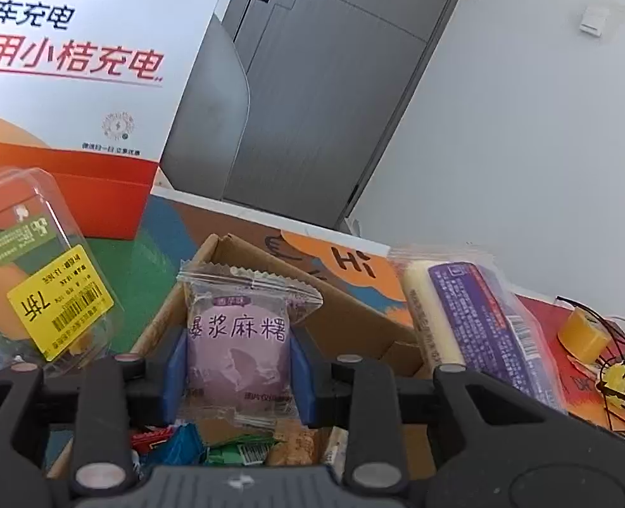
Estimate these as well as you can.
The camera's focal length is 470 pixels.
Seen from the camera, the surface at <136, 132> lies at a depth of 33 centimetres.
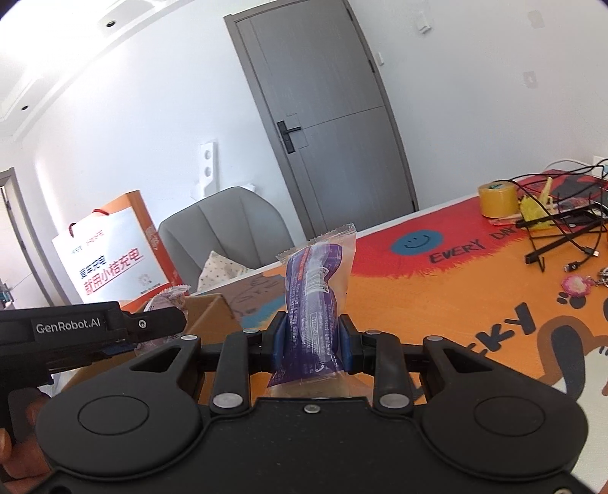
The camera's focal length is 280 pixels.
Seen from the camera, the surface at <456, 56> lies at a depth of 82 centimetres.
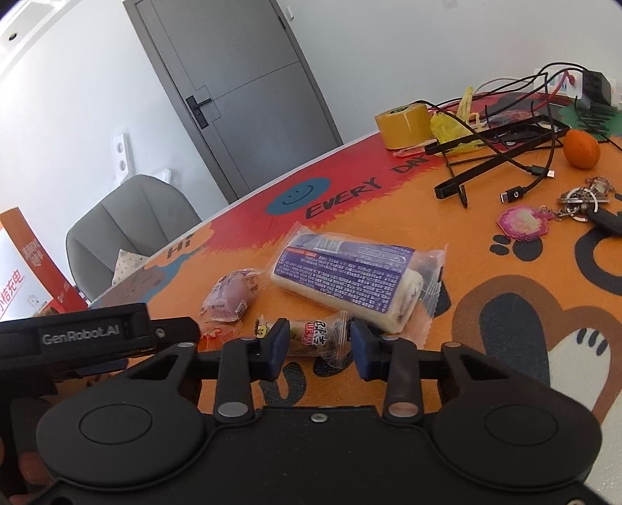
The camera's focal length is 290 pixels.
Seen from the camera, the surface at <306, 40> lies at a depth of 139 centimetres.
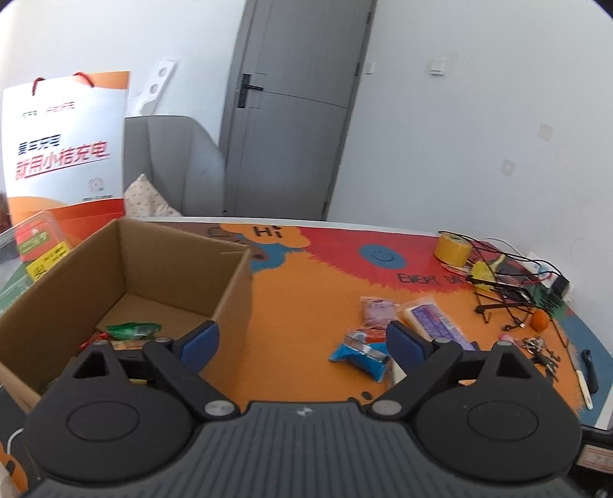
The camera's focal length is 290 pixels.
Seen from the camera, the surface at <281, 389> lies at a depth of 25 centimetres.
